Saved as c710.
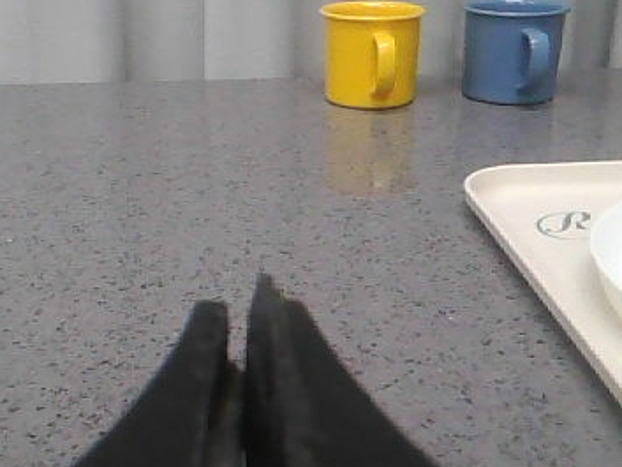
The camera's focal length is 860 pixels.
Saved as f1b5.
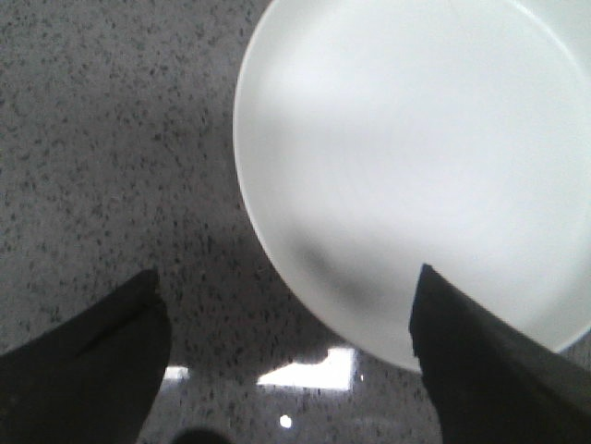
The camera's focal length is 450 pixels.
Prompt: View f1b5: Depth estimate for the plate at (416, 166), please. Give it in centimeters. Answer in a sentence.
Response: The range from the camera to the plate at (416, 166) is 20.5cm.

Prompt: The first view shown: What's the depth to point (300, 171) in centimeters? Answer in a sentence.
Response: The camera sees point (300, 171) at a depth of 49.6cm.

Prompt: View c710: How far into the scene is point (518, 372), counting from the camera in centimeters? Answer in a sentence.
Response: The distance from the camera to point (518, 372) is 30.6cm.

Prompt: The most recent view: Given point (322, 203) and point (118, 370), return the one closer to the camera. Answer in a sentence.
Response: Measured from the camera, the closer of point (322, 203) and point (118, 370) is point (118, 370).

